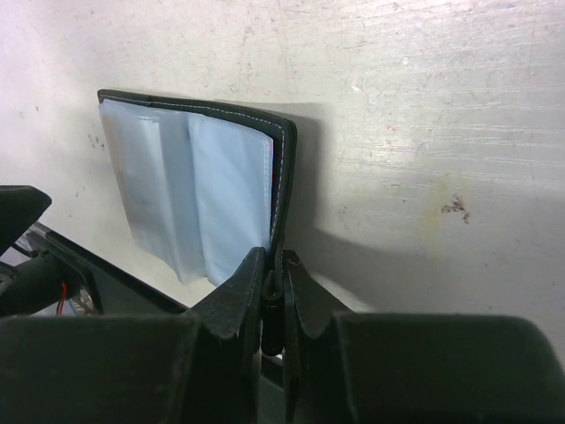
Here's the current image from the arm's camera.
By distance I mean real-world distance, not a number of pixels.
**How far is the spot at pixel (371,272) from the spot at pixel (255,297)? Tell me briefly.**
Approximately 55 mm.

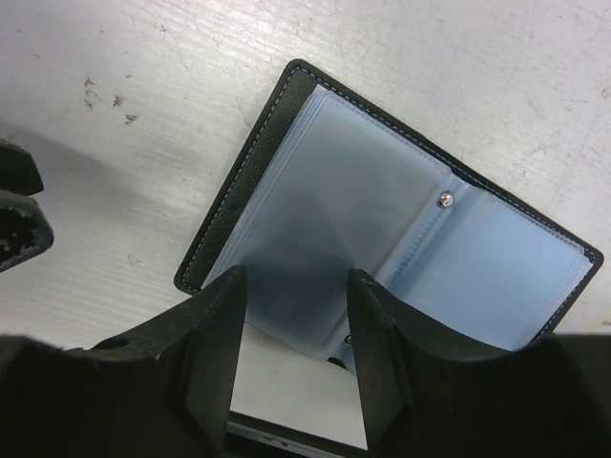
**How far is the spot at pixel (68,177) from the spot at pixel (67,27)? Tell me briefly.**
Approximately 55 mm.

